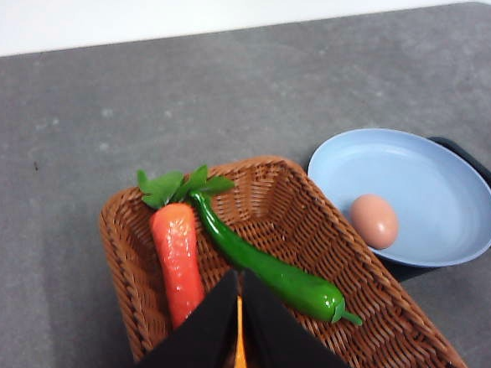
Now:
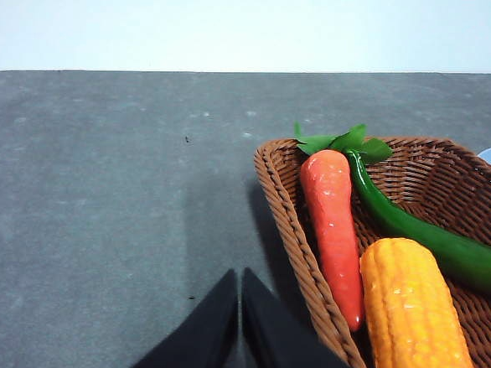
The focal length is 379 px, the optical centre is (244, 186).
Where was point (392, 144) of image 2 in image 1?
[236, 171]
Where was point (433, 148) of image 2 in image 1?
[272, 168]
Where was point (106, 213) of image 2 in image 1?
out of view
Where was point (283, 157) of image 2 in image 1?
[132, 207]
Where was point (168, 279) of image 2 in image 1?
[35, 363]
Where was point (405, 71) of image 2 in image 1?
[266, 24]
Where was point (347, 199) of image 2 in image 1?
[192, 253]
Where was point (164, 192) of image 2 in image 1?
[18, 250]
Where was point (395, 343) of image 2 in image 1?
out of view
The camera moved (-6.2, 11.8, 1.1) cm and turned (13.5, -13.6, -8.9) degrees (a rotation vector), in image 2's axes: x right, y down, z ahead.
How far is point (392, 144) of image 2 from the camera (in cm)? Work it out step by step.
Match in image 1: (236, 171)
Lens distortion: small
Corrected for the turn = (236, 171) rotated by (-13.5, 13.6, 8.9) degrees = (323, 268)
Shift in y = 268 - 144 = 124 px
Pixels from centre = 268 - 186 = 82 px
Depth = (focal length * move down - pixels from centre * move ahead) / shift = (379 * 11.8 - 82 * 1.1) / 124 = (4472.2 - 90.2) / 124 = 4382 / 124 = 35.3 cm
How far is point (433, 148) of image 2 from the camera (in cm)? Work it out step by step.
Match in image 1: (272, 168)
Lens distortion: small
Corrected for the turn = (272, 168) rotated by (-13.5, 13.6, 8.9) degrees = (363, 272)
Shift in y = 272 - 148 = 124 px
Pixels from centre = 272 - 186 = 86 px
Depth = (focal length * move down - pixels from centre * move ahead) / shift = (379 * 11.8 - 86 * 1.1) / 124 = (4472.2 - 94.6) / 124 = 4377.6 / 124 = 35.3 cm
